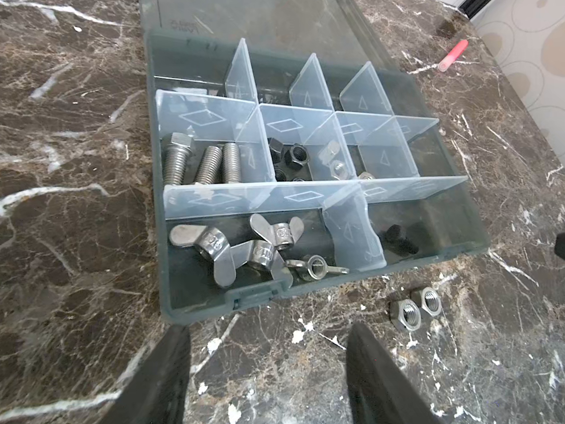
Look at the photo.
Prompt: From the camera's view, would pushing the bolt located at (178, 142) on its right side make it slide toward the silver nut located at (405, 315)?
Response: No

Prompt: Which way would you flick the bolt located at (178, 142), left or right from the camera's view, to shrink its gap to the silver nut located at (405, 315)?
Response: Right

